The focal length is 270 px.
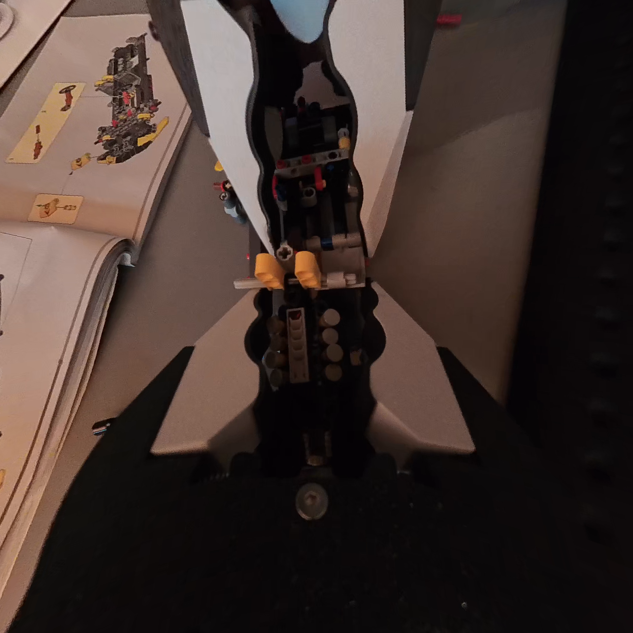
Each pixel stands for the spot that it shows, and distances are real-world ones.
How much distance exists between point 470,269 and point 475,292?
1.5 cm

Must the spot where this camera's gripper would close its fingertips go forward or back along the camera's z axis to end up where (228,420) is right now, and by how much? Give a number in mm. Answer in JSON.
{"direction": "back", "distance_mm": 85}

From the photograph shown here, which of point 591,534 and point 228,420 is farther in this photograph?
point 591,534

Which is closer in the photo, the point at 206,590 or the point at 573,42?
the point at 206,590

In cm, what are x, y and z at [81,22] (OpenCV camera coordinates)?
(-24.6, -30.8, 27.8)

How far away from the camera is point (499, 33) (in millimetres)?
211

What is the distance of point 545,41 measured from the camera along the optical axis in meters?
0.203

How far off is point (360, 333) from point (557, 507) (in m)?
0.085

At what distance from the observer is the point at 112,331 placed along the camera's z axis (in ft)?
0.574

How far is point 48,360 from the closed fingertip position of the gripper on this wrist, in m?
0.171

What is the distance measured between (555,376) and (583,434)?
25 mm

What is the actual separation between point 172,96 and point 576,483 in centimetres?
36.8

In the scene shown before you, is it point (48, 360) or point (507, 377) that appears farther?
point (48, 360)

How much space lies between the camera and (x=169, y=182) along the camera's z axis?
20.6 cm

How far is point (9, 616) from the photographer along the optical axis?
0.135m

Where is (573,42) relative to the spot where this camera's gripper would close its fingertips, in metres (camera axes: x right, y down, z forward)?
(0.182, -0.180, 0.035)

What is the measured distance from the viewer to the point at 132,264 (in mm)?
186

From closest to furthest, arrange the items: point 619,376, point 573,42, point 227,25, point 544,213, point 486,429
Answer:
point 486,429, point 227,25, point 619,376, point 544,213, point 573,42

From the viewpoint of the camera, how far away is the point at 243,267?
17.8 cm

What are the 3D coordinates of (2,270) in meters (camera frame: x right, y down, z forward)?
(-0.214, -0.031, 0.181)

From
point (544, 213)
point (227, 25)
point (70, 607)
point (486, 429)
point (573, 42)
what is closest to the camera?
point (70, 607)

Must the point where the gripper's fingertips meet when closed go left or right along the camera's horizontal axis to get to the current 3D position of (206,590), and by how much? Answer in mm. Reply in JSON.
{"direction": "left", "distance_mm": 16}

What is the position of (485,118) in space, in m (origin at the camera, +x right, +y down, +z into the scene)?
(0.120, -0.141, 0.190)

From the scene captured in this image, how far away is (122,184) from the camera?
205 millimetres

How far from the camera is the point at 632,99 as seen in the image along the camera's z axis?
157 millimetres

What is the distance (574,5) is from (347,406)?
338 millimetres

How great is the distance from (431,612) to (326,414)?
0.077m
